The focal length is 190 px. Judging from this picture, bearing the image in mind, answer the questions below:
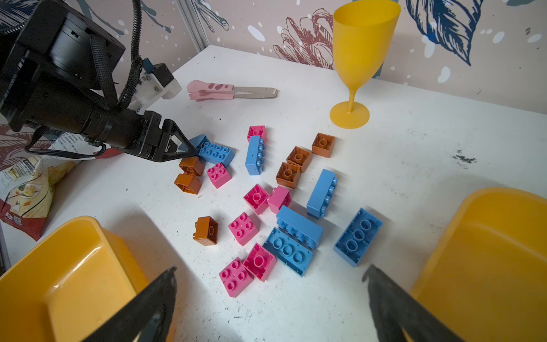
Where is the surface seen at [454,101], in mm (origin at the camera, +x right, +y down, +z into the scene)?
(341, -115, 359)

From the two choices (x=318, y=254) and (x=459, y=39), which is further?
(x=459, y=39)

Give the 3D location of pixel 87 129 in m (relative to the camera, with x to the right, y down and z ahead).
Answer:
(-0.232, -0.045, 0.239)

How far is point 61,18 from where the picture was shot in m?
0.187

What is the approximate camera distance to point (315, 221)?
28.6cm

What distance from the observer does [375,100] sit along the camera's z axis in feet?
1.304

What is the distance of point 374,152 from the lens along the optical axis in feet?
1.088

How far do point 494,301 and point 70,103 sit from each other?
509 mm

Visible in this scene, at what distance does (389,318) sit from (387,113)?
37.8 cm

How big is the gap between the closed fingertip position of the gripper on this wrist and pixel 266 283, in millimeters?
185

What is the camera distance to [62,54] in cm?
19.5

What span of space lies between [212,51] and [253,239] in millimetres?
645

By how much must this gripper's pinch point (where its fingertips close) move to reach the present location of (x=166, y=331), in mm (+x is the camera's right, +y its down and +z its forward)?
(-46, 17, -10)

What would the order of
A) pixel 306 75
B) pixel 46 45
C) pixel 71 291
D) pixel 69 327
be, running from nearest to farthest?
pixel 46 45
pixel 69 327
pixel 71 291
pixel 306 75

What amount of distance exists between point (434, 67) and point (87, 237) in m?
0.677

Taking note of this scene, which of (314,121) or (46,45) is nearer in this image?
(46,45)

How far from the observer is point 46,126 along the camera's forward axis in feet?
0.727

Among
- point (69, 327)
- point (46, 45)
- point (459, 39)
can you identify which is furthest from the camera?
point (459, 39)

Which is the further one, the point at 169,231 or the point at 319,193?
the point at 169,231

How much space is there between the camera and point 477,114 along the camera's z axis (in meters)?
0.335

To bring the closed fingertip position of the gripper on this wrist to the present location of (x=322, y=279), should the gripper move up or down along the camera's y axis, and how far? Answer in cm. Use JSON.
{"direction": "down", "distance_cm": 8.3}

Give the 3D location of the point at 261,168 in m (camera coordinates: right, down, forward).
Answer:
(-0.019, 0.001, 0.346)

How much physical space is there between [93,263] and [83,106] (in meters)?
0.236

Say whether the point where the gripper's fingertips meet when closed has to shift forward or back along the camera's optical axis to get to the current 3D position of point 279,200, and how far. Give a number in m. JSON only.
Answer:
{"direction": "forward", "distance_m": 0.186}

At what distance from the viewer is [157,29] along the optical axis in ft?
2.031

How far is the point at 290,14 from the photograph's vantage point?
477 mm

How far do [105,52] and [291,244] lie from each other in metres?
0.307
